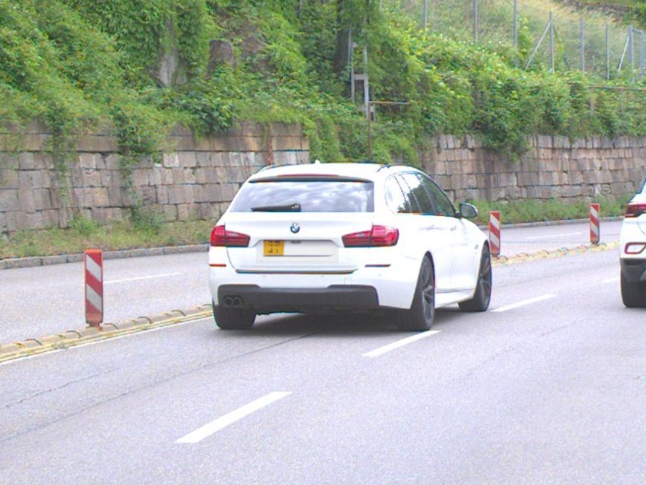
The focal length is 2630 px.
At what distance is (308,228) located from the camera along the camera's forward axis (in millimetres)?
21499

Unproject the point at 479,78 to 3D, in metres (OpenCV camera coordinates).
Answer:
(3.31, -3.43, 55.55)

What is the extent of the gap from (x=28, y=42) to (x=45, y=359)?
68.5ft

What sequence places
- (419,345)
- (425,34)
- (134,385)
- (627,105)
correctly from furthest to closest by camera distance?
(627,105)
(425,34)
(419,345)
(134,385)

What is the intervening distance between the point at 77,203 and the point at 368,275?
18608 mm

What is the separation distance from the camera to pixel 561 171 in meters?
59.5

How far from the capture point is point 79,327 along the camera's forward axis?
76.9 feet

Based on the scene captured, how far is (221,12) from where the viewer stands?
45.4 m

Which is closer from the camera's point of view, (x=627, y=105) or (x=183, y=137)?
(x=183, y=137)

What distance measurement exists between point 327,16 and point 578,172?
29.9ft

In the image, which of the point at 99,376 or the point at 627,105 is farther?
the point at 627,105

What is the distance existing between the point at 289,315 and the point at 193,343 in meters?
1.28

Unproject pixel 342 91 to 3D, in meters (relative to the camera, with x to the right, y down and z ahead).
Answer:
(0.40, -2.94, 51.72)

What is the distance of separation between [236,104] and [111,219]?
17.5 feet

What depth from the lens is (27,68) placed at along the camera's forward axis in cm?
3991

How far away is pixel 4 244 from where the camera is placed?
3656 centimetres

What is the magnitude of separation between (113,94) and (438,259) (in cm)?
2016

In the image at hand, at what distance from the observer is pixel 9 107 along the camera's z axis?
37301 mm

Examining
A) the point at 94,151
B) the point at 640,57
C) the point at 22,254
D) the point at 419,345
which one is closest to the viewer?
the point at 419,345

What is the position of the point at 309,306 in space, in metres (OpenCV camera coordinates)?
(-0.11, 0.51, 21.47)

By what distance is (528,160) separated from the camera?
57688mm

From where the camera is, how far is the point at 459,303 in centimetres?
2344

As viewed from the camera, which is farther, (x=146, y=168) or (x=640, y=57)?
(x=640, y=57)
